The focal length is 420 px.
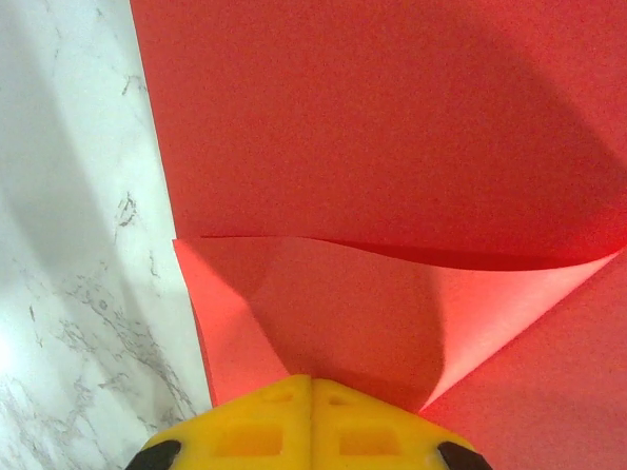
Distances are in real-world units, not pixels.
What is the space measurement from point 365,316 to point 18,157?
0.168m

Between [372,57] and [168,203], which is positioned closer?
[372,57]

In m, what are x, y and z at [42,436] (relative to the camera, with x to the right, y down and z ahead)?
(-0.154, 0.115, 0.230)

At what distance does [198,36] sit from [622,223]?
3.50 inches

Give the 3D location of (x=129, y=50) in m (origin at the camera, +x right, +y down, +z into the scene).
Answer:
(-0.050, -0.050, 0.111)

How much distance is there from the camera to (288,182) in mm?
86

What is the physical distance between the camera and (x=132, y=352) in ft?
0.472

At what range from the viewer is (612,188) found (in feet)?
0.176

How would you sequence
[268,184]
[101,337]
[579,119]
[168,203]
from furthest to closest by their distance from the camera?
[101,337] → [168,203] → [268,184] → [579,119]

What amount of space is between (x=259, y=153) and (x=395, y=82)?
0.110 ft

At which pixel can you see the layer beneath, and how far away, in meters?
[394, 120], 0.070 meters

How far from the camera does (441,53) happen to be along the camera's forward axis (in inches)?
2.50

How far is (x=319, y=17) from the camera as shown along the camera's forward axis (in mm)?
75

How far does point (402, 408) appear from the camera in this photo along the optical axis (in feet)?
0.264

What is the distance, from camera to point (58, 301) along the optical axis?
0.176 meters

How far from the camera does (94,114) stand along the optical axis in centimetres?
12.8

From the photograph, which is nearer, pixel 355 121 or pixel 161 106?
pixel 355 121
